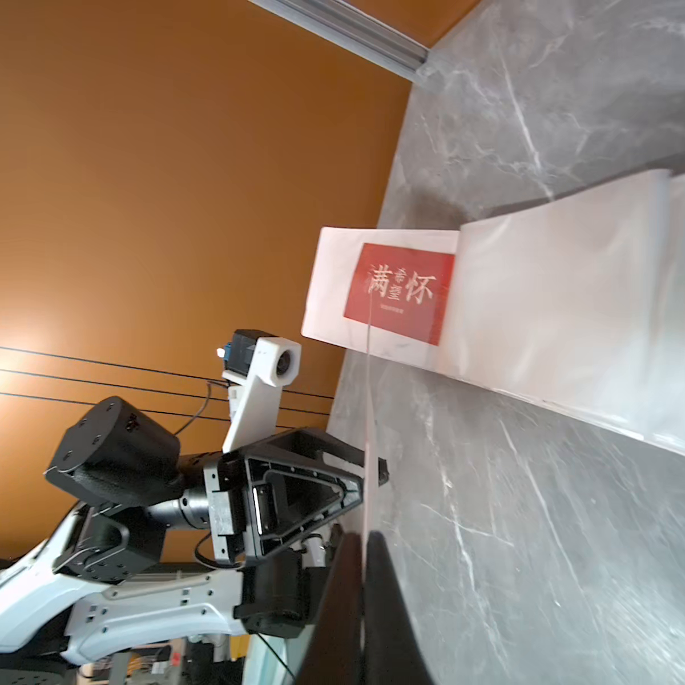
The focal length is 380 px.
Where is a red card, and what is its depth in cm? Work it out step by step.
Location: (398, 293)
Edge pixels: (391, 330), (406, 248)
Apparent span = sqrt((406 - 391)^2 + (330 - 248)^2) = 83 px
True span: about 9.2 cm
Distance = focal length * true span / apparent span = 380 * 9.2 / 83 = 42.1 cm
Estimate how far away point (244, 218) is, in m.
0.684
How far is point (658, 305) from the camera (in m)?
0.225
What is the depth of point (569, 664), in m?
0.241
